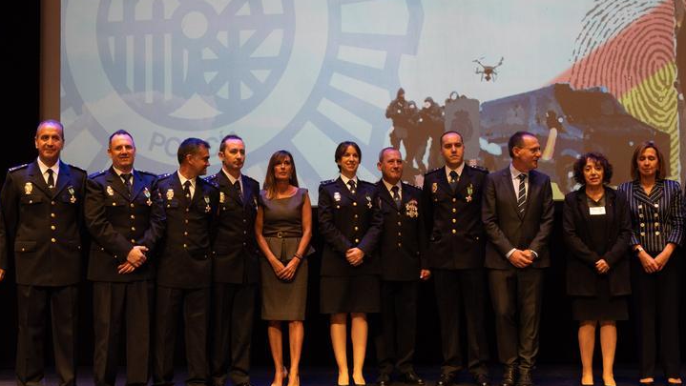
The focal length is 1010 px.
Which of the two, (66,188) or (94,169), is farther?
(94,169)

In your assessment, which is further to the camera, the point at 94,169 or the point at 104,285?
the point at 94,169

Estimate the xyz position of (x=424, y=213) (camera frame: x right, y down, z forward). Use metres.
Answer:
(0.48, 0.12, 6.05)

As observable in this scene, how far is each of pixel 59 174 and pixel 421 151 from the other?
236 centimetres

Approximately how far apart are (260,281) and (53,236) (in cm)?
139

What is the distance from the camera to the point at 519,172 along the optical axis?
5836 mm

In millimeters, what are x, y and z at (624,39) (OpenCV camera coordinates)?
(1739, -951, 6316)

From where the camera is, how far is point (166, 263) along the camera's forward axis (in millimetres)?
5396

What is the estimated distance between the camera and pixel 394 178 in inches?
234

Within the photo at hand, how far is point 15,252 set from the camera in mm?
5080

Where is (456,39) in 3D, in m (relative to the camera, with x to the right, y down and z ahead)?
(0.72, -0.97, 6.43)

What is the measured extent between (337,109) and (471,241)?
4.27 feet

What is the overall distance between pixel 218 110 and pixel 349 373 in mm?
1923

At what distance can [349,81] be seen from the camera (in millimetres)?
6519

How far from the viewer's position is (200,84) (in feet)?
21.7

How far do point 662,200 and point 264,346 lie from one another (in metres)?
2.94

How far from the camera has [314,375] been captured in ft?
21.4

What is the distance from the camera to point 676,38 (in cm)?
629

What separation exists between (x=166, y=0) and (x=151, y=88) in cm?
59

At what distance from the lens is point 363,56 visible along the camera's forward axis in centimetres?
651
